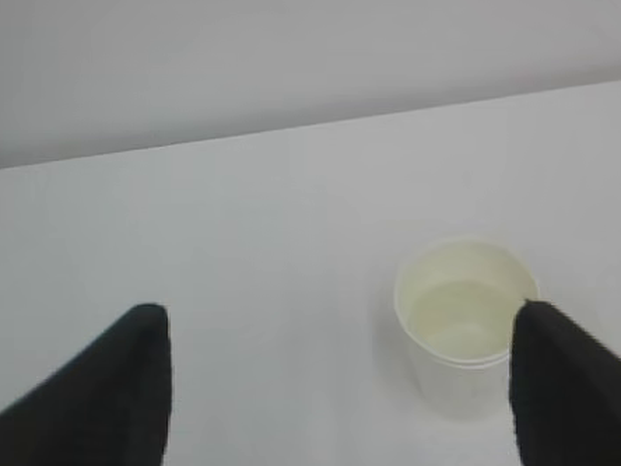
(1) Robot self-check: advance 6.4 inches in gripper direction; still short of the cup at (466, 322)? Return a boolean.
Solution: true
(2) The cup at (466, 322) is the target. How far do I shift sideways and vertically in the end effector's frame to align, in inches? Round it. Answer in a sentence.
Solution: The in-plane displacement from the gripper axis to the cup at (466, 322) amounts to 3 inches to the right and 6 inches down.
